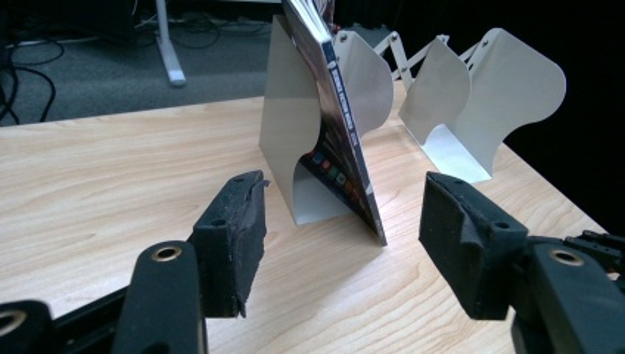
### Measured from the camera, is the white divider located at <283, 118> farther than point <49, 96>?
No.

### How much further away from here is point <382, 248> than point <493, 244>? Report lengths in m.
0.298m.

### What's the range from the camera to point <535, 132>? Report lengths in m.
1.183m.

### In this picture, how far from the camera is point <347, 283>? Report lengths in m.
0.329m.

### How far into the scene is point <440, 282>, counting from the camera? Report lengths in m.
0.353m.

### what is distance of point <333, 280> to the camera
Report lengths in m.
0.327m.

